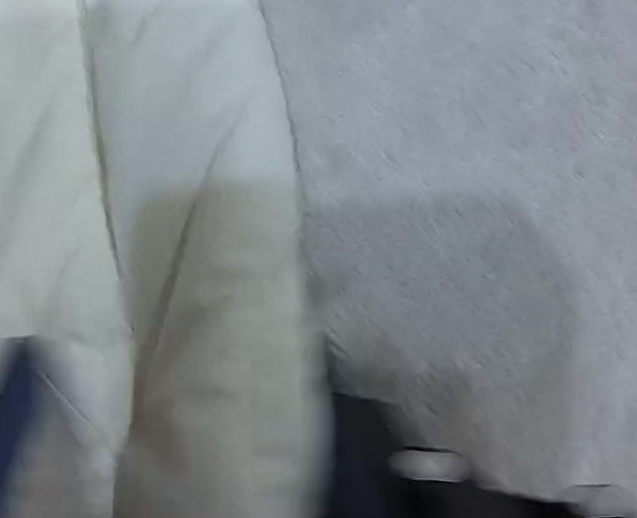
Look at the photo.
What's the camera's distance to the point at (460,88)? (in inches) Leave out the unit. 5
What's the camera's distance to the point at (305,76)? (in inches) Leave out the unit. 5
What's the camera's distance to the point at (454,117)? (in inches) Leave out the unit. 5
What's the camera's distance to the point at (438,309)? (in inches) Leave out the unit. 5
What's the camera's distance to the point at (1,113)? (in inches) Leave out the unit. 6
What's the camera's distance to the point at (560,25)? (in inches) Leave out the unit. 5
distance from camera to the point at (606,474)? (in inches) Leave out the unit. 4
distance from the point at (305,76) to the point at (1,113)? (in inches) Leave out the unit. 3
